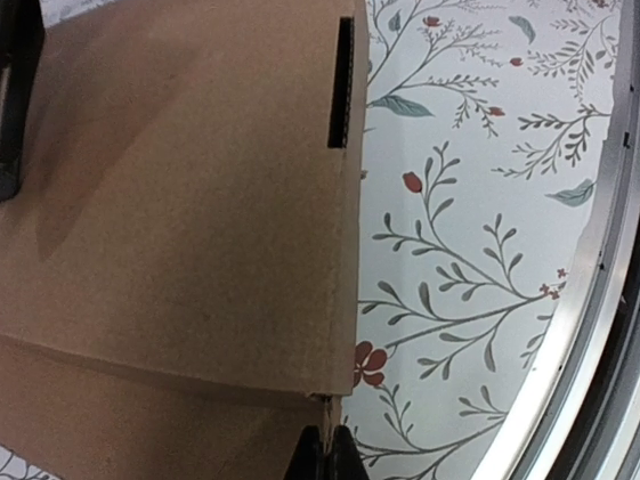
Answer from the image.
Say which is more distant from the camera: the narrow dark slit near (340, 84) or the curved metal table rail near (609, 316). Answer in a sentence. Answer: Given the narrow dark slit near (340, 84) and the curved metal table rail near (609, 316), the farther one from the lens is the curved metal table rail.
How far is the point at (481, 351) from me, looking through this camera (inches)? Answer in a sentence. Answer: The point at (481, 351) sits 5.2 inches from the camera.
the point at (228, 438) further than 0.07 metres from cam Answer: yes
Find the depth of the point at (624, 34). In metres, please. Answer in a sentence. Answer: Along the camera's viewing axis, the point at (624, 34) is 0.185 metres out.
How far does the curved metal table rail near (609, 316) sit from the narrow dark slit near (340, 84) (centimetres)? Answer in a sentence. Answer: In the real scene, the narrow dark slit near (340, 84) and the curved metal table rail near (609, 316) are separated by 15.1 centimetres, point to point.
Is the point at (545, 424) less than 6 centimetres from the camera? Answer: no
